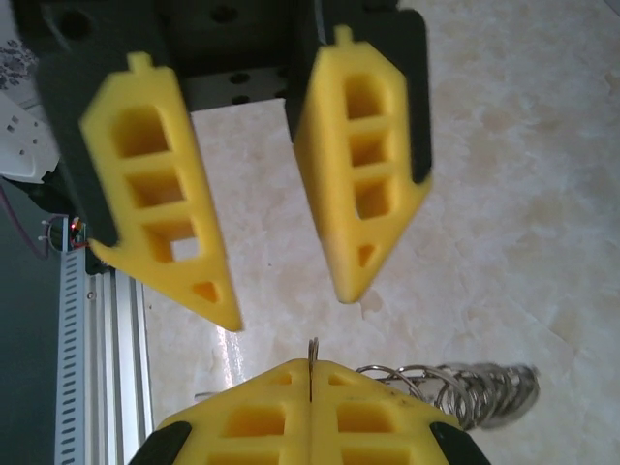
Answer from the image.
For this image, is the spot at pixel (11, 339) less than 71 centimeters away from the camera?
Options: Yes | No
Yes

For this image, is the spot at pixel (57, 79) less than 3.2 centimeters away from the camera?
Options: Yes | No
No

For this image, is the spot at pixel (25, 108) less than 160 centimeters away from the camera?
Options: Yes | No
Yes

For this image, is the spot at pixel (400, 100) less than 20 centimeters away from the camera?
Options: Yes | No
Yes

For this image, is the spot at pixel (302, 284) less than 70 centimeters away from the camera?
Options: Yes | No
Yes

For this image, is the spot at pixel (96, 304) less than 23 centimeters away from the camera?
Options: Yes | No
No

